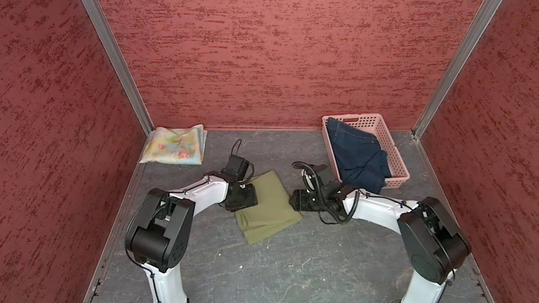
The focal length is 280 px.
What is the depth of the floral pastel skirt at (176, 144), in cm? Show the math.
Opposite edges: (145, 144), (206, 144)
Physical span ≈ 23.9 cm
Span in pixels = 206 - 145 = 61 px
Distance from the camera = focal length · physical span / span in pixels = 280 · 23.9 / 61 = 109.7 cm
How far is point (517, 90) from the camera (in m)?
0.78
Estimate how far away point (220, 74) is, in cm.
105.6
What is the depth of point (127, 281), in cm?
83.4
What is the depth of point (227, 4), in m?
0.86
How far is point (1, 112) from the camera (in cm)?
58.3
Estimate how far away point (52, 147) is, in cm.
71.9
